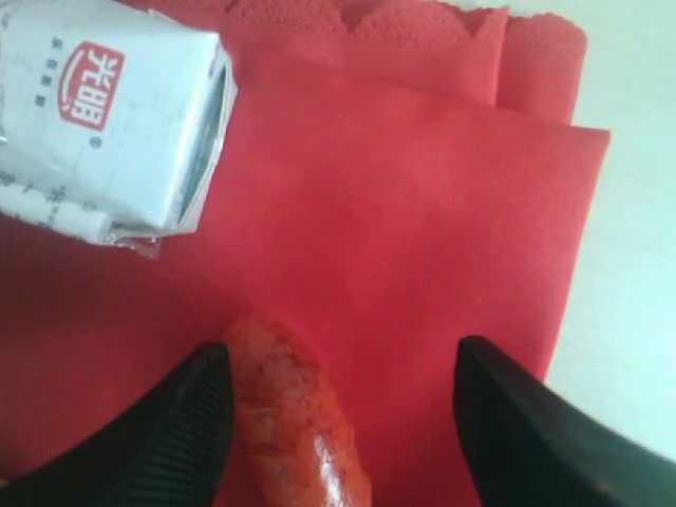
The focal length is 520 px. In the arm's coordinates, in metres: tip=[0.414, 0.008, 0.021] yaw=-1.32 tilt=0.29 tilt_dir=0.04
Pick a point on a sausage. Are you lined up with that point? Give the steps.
Sausage: at (297, 435)
Spot straight below the gripper: (333, 342)
Error right in the picture ≈ -0.010 m
Error up in the picture ≈ -0.018 m
Picture right, in the arm's axes = (cos(yaw), sin(yaw)) = (cos(-1.32), sin(-1.32)) = (0.248, -0.969)
Picture up, in the arm's axes = (-sin(yaw), cos(yaw)) = (0.969, 0.248)
Move = error right · picture right + error up · picture up = -0.010 · (0.248, -0.969) + (-0.018) · (0.969, 0.248) = (-0.020, 0.005) m
Goal = tip + move = (0.414, 0.008) + (-0.020, 0.005) = (0.394, 0.013) m
Length of the move = √((-0.020)² + 0.005²) = 0.021 m
Lined up (within 0.02 m)? 0.021 ≥ 0.02, so no
